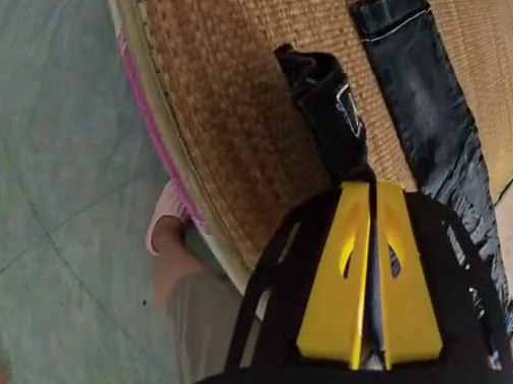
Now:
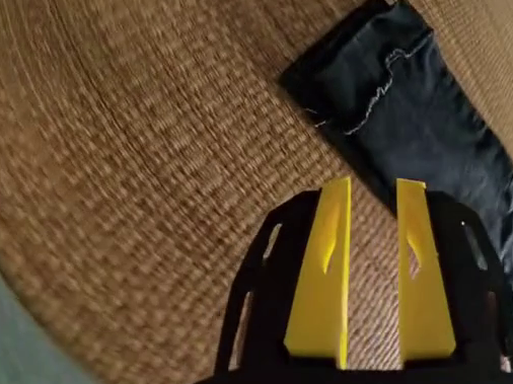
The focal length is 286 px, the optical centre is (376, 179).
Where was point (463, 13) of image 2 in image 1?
[473, 15]
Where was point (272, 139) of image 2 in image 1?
[340, 35]
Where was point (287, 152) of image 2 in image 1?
[345, 46]
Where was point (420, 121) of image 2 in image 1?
[424, 67]
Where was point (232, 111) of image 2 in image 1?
[324, 11]
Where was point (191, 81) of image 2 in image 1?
out of view
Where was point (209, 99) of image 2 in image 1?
out of view
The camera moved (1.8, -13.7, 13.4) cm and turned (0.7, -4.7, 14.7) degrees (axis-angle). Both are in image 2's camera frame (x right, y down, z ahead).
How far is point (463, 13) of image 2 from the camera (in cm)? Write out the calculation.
Match in image 1: (473, 15)
Lens distortion: too large to triangulate
Depth ≈ 43.1 cm
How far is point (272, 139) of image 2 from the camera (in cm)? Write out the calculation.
Match in image 1: (340, 35)
Lens distortion: too large to triangulate
Depth ≈ 21.6 cm
